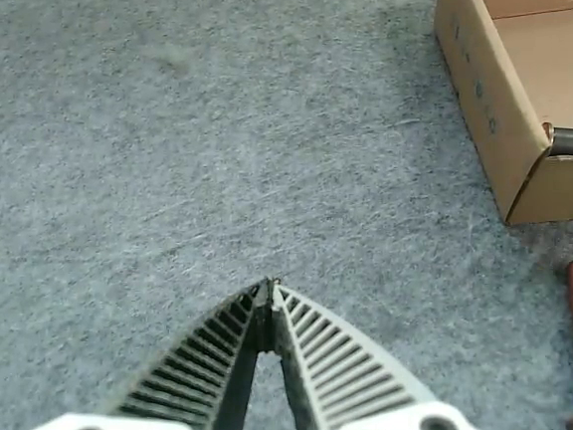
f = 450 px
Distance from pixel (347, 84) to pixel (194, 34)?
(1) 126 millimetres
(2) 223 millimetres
1
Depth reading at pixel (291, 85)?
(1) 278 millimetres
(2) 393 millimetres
1
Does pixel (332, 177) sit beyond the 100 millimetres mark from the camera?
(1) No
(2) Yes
2
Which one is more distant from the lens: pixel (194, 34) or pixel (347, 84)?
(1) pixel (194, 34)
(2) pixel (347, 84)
1
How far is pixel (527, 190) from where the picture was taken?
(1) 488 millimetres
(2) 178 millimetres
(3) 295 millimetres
2
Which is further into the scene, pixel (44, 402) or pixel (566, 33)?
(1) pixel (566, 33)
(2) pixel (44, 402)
1
